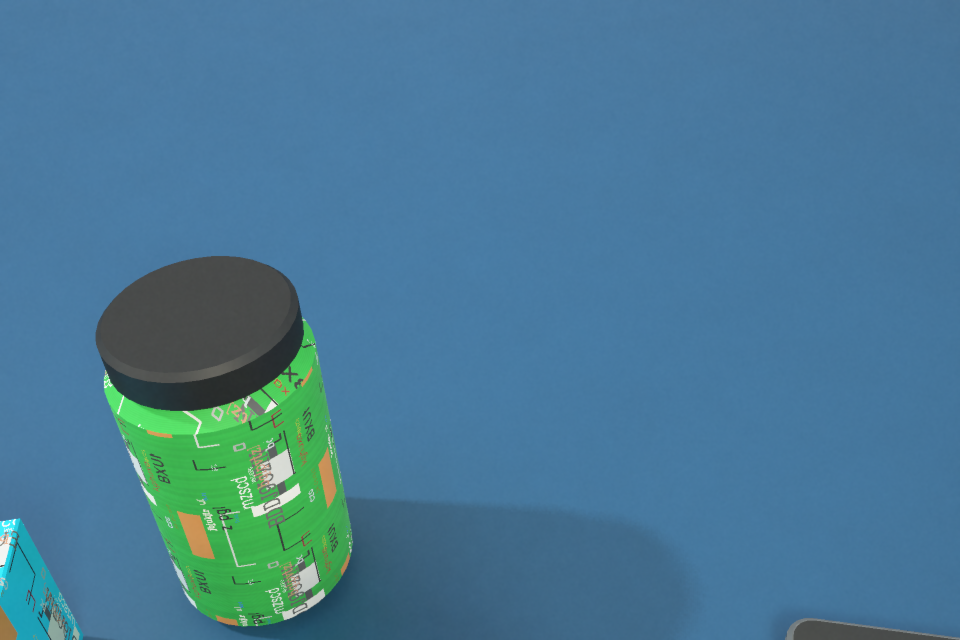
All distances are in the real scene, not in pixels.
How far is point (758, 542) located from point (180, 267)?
0.236 m

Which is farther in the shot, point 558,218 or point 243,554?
point 558,218

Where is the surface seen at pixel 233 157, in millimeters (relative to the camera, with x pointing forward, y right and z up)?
(606, -161, 106)

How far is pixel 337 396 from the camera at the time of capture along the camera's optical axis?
428 millimetres

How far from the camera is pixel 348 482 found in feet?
1.271

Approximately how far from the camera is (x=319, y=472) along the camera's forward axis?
308 millimetres

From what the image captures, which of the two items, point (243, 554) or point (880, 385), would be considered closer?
point (243, 554)

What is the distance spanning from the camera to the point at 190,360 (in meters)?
0.262

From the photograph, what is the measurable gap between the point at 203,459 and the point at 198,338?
3.6cm

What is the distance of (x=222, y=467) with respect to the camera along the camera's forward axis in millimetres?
277

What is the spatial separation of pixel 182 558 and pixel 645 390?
21.4cm

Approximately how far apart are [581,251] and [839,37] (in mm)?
359

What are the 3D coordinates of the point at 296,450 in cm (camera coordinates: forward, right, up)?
(29.1, -5.8, -4.1)

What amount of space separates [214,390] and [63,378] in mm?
220

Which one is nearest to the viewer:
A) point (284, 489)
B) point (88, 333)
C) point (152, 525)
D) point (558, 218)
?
point (284, 489)

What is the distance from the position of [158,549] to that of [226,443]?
0.389 feet

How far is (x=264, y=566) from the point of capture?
31.0 centimetres

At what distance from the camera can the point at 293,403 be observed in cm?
28.2

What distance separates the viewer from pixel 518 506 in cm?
37.5

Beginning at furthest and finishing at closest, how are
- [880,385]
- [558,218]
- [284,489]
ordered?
[558,218] → [880,385] → [284,489]

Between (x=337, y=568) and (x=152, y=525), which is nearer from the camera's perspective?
(x=337, y=568)

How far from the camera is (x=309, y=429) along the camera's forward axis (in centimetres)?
29.4

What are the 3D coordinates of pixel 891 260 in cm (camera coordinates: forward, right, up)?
(49.5, 22.0, 3.2)
